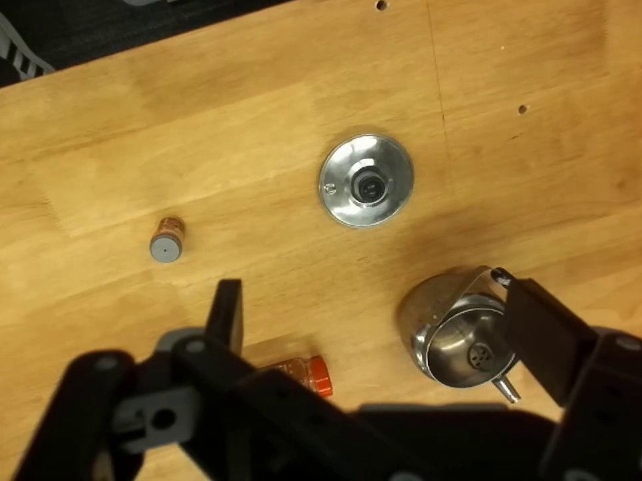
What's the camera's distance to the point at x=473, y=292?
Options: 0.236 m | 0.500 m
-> 0.500 m
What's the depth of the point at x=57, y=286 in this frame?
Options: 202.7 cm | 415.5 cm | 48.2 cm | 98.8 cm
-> 48.2 cm
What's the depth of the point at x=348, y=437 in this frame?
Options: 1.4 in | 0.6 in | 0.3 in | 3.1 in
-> 3.1 in
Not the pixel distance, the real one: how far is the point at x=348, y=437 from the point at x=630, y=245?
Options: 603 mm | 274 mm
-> 603 mm
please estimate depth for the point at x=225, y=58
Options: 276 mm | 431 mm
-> 431 mm
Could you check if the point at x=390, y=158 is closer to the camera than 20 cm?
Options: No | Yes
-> No
